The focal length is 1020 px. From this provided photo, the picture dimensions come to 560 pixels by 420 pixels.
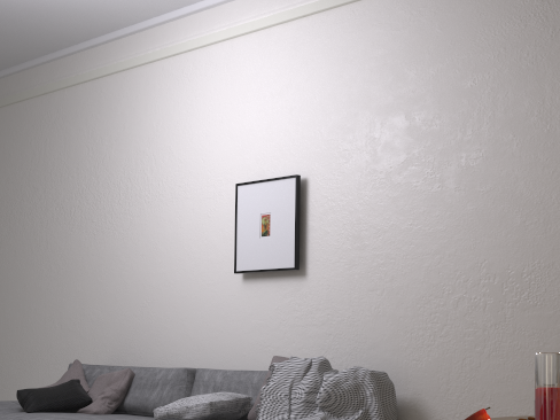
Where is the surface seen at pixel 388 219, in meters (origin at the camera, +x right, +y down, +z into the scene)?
(0.61, 0.05, 5.70)

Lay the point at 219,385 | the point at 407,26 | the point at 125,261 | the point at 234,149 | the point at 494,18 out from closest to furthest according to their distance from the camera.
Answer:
the point at 494,18
the point at 407,26
the point at 219,385
the point at 234,149
the point at 125,261

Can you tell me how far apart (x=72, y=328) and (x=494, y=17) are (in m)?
4.29

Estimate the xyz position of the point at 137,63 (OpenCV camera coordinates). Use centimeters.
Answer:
(-101, -105, 766)

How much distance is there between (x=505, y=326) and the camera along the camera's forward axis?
16.5ft

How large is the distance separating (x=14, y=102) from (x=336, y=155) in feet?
12.8

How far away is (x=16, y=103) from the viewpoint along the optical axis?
9.00 meters

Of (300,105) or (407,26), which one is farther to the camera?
(300,105)

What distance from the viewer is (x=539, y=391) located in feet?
5.06

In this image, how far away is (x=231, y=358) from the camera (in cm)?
660

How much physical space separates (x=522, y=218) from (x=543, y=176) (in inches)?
9.4

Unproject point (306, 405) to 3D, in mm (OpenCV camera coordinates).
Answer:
(137, 1015, 5256)

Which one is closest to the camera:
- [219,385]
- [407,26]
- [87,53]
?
[407,26]

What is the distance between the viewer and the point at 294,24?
21.2 ft

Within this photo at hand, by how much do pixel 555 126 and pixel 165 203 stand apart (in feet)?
10.5

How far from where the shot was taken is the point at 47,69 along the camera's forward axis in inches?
341

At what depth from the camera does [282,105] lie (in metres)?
6.46

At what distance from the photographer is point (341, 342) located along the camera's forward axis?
19.3 ft

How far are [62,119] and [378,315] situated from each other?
12.4ft

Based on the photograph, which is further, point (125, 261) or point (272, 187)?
point (125, 261)

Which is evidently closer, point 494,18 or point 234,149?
point 494,18

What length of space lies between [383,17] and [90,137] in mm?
3052

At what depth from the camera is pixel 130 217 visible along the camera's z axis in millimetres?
7597
